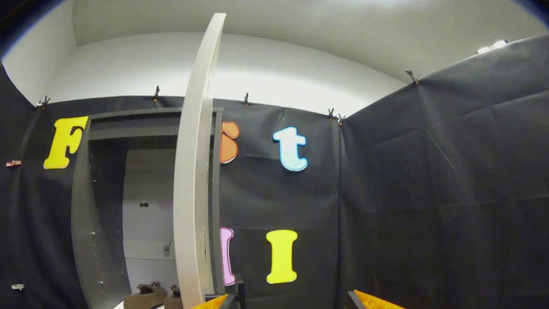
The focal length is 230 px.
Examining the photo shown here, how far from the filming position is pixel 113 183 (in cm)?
60.2

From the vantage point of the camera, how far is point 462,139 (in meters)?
0.557

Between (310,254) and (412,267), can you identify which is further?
(310,254)

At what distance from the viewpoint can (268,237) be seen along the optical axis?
0.969 meters

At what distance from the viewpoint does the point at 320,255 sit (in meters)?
0.992

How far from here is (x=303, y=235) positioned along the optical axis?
3.315 feet

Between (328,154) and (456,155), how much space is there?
2.193 ft

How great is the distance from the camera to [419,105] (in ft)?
2.428

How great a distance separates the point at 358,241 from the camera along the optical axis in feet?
3.046

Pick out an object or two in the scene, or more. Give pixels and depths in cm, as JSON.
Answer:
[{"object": "shoes", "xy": [150, 300], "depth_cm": 48.1}, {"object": "shoe cabinet", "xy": [101, 218], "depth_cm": 50.5}]

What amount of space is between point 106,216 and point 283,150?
83.6cm

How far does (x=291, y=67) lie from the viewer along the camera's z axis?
1472 mm

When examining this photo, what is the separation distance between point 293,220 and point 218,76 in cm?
102.4

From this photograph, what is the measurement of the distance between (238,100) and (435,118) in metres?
0.893

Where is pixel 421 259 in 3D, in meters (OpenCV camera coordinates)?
(0.520, 0.399, 0.604)

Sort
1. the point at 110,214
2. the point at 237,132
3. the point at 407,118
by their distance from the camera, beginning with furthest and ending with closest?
the point at 237,132, the point at 407,118, the point at 110,214

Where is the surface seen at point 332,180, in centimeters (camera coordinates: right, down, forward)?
(29.6, 14.5, 113.1)

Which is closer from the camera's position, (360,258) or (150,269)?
(150,269)
